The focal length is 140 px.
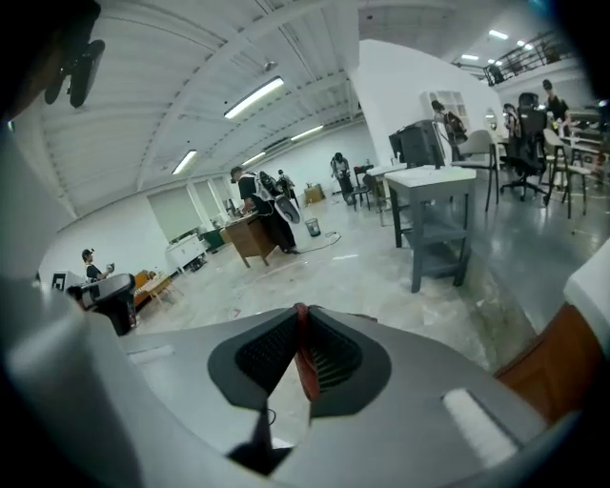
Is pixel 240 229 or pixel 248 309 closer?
pixel 248 309

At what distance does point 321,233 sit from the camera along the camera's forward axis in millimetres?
2650

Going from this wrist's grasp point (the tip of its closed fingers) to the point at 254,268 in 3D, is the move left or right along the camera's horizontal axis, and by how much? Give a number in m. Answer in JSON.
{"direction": "left", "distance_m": 0.783}

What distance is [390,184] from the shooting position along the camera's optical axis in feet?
3.52

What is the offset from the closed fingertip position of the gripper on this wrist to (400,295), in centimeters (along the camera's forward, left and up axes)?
(80.7, -73.4, -36.4)

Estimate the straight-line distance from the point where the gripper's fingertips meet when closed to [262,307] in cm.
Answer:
147.3

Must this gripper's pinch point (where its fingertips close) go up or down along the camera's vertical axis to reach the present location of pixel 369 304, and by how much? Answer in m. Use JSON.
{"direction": "down", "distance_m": 0.431}

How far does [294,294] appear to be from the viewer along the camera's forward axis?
4.559 feet

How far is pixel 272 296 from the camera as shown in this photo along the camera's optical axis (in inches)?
58.23

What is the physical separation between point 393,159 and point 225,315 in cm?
303.4

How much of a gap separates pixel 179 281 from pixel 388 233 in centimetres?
489.0

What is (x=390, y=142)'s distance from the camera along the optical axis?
79.94 inches

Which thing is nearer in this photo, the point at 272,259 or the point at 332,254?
the point at 332,254

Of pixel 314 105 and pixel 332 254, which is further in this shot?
pixel 314 105

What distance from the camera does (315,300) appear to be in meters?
1.21

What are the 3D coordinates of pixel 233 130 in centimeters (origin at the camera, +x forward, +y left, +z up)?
(318.4, 189.3, 302.2)

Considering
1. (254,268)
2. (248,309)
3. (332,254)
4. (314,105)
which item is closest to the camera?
(248,309)

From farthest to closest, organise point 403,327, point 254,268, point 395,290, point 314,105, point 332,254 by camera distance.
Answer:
point 314,105 > point 254,268 > point 332,254 > point 395,290 > point 403,327

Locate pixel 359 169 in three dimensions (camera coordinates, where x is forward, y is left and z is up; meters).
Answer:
(3.432, -1.494, 1.859)

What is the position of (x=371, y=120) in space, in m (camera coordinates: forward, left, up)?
(2.013, -1.228, 2.146)

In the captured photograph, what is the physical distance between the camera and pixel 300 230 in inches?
127.10

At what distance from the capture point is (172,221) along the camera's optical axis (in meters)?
4.24

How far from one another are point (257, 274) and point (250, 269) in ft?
1.13

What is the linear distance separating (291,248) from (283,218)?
0.52 metres

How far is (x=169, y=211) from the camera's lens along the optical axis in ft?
13.49

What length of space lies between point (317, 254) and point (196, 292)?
2.34 m

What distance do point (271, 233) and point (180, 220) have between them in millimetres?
4766
